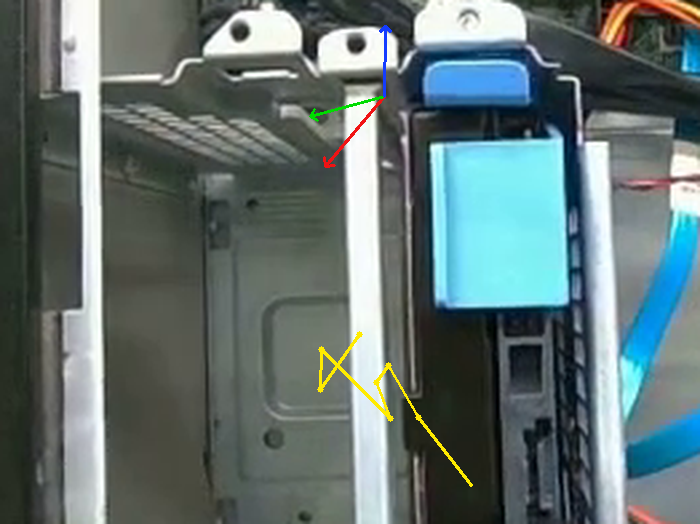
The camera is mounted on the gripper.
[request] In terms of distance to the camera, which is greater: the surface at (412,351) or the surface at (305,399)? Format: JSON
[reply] {"value": "surface at (305,399)"}
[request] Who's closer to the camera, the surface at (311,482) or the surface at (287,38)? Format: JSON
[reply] {"value": "surface at (287,38)"}
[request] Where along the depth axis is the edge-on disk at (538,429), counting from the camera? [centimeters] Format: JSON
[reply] {"value_cm": 16.8}
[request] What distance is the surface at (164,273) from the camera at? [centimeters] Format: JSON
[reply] {"value_cm": 28.4}
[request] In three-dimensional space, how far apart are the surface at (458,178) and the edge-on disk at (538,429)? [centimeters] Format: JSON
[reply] {"value_cm": 4.2}
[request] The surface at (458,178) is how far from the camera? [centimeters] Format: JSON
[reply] {"value_cm": 16.4}
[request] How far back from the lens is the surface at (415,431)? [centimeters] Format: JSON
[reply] {"value_cm": 16.9}
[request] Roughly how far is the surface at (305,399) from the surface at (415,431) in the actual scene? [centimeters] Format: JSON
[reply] {"value_cm": 15.6}
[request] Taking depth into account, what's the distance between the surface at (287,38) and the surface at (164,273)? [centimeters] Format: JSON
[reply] {"value_cm": 12.9}
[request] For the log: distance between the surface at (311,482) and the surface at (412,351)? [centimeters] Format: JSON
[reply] {"value_cm": 16.3}
